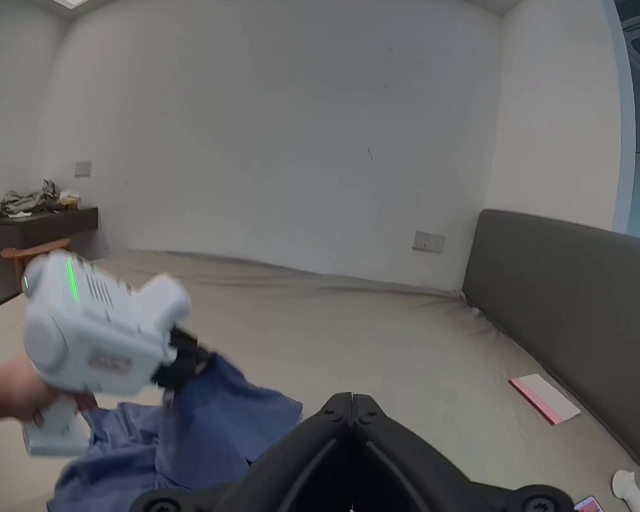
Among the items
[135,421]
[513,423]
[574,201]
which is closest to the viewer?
[135,421]

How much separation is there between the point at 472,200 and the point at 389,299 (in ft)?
2.458

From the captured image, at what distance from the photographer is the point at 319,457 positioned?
66mm

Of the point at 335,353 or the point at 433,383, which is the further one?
the point at 335,353

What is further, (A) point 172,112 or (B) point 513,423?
(A) point 172,112

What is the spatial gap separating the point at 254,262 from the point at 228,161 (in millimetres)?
543

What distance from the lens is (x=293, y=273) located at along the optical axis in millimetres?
1373

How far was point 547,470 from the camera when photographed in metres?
0.291

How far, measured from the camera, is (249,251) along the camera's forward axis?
1430 millimetres

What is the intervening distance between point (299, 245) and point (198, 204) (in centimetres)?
59.7

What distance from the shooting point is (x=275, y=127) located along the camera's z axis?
4.242 ft

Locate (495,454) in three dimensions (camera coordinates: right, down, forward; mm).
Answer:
(339, 387, 366)

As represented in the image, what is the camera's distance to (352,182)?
1.347 meters

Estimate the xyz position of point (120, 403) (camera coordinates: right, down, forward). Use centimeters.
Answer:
(-40.5, 27.2, 39.7)

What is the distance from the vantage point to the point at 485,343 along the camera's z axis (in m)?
0.844

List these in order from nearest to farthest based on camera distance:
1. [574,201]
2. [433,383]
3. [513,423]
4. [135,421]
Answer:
[135,421]
[513,423]
[433,383]
[574,201]

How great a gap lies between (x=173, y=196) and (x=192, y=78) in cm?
67.3

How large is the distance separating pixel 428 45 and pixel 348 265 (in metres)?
1.336

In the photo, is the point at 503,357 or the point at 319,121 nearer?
the point at 503,357

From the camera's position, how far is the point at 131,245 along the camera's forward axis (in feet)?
4.724

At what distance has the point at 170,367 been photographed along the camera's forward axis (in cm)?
27.5

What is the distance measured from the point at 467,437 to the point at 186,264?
4.304 ft

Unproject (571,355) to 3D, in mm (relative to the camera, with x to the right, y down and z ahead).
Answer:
(764, 288, 554)
